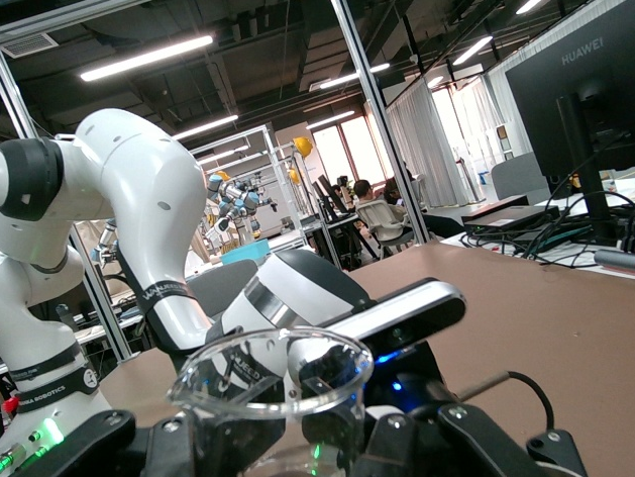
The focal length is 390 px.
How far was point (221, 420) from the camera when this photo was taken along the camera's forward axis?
0.097 meters

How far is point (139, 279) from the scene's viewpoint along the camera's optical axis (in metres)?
0.340

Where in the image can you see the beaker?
(274, 374)

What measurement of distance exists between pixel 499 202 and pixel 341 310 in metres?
1.362

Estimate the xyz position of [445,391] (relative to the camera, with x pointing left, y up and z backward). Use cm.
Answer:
(-6.1, -7.2, -18.2)

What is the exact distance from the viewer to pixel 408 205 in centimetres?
142.4

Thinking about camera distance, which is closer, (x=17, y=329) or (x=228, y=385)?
(x=228, y=385)

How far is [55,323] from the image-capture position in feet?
2.325

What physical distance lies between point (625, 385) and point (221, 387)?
468 mm

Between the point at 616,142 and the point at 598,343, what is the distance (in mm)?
550

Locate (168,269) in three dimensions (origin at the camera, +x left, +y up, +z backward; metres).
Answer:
(0.134, -0.028, -0.351)

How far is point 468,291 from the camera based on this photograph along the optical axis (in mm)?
825

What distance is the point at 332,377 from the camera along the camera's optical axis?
12.6 cm

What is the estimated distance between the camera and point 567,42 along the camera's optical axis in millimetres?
845

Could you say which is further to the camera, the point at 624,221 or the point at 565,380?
the point at 624,221

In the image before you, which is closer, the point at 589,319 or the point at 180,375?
the point at 180,375

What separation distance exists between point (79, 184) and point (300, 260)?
344mm

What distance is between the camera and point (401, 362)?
187 millimetres
